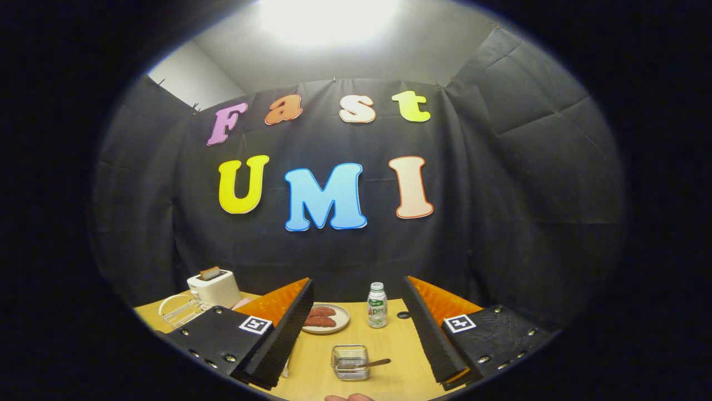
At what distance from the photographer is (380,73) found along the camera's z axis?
3.053ft

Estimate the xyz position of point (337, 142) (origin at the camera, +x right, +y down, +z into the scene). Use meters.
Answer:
(-0.106, -0.344, 0.783)

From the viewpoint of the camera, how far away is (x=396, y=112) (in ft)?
2.665

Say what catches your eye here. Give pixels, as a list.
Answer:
- table [400, 373]

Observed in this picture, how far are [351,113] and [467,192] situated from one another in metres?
0.714

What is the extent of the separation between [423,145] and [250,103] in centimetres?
106.4

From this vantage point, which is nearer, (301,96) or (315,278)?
(315,278)

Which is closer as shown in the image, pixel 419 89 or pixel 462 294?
pixel 462 294

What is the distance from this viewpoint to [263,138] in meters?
0.775

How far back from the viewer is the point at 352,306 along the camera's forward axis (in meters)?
0.662

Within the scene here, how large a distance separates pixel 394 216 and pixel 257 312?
2.304 ft

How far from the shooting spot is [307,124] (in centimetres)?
79.1

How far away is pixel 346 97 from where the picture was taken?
0.823 metres

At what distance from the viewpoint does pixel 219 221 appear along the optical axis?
0.715 metres

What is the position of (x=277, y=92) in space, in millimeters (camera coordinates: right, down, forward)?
(-508, -806, 812)

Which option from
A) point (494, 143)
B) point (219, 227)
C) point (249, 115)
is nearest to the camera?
point (494, 143)

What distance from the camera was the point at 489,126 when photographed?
22.76 inches

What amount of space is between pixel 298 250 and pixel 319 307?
0.290 m
